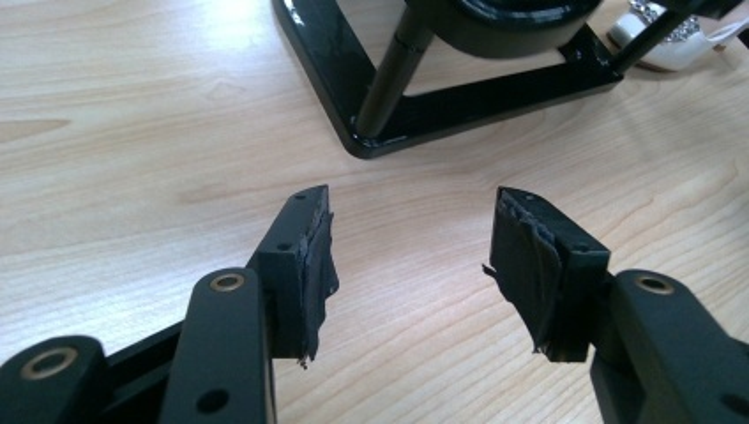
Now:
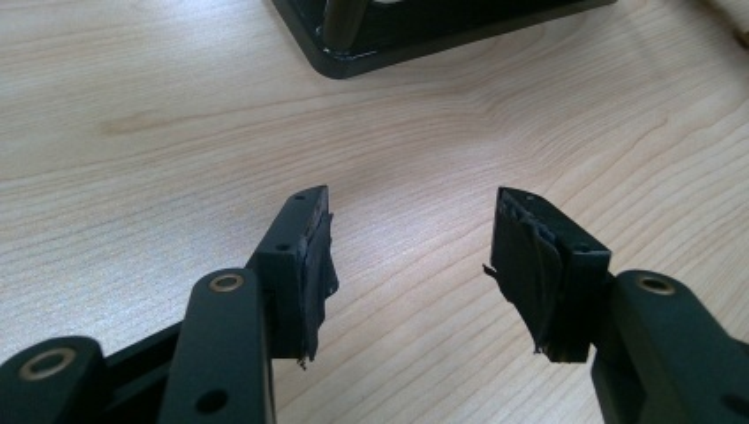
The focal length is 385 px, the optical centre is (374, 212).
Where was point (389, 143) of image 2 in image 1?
[404, 217]
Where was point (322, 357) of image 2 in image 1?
[339, 399]
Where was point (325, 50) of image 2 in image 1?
[355, 137]
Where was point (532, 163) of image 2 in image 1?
hidden
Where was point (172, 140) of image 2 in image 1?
[230, 209]
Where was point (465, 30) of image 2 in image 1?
[474, 119]
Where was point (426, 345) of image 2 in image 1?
[425, 394]
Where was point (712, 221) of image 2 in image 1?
hidden
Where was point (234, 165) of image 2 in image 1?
hidden
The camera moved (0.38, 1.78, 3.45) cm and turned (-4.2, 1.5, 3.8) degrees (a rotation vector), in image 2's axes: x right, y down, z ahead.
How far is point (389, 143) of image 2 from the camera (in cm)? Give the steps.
In image 1: (404, 217)
Lens distortion: small
Without the rotation = (404, 217) rotated by (4.2, -1.5, -3.8) degrees = (393, 187)
Disparity in y = 187 − 143 = 44 px
Pixels from centre = 187 − 212 = -25 px
Depth = (focal length × move down − pixels from centre × move ahead) / disparity = (385 × 1.78 − (-25) × 3.45) / 44 = (685.3 − (-86.25)) / 44 = 771.55 / 44 = 17.5 cm
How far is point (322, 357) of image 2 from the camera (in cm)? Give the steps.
In image 1: (339, 399)
Lens distortion: small
Without the rotation = (339, 399) rotated by (4.2, -1.5, -3.8) degrees = (341, 368)
Disparity in x = 341 − 322 = 19 px
Pixels from centre = 341 − 374 = -33 px
Depth = (focal length × move right − pixels from centre × move ahead) / disparity = (385 × 0.38 − (-33) × 3.45) / 19 = (146.3 − (-113.85)) / 19 = 260.15 / 19 = 13.7 cm
